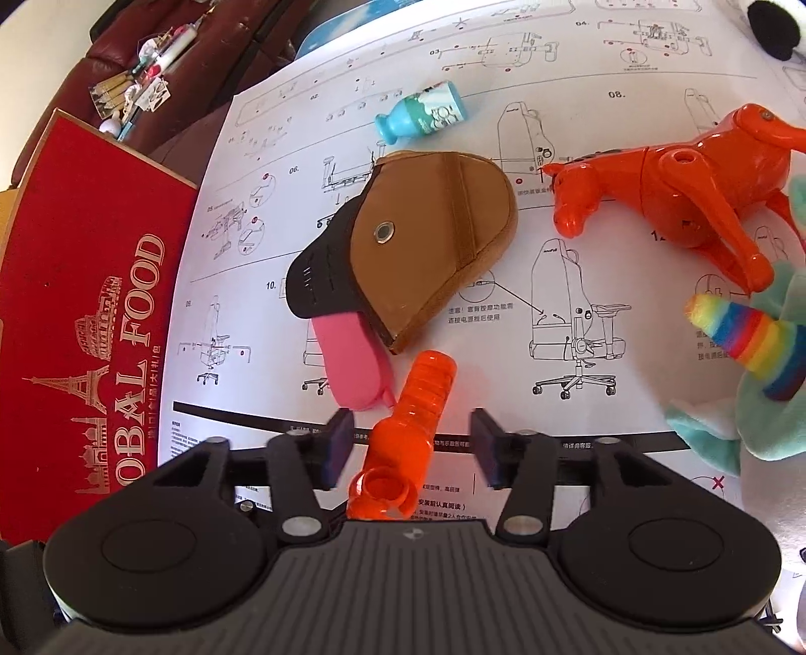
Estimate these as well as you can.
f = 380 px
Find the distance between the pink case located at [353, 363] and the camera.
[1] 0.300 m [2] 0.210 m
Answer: 2
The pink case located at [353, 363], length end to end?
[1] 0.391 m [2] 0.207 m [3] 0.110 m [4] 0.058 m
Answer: 4
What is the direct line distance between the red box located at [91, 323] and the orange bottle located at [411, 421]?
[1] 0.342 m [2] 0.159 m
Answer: 1
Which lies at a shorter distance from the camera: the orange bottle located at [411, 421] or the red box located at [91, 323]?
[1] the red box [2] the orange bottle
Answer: 2
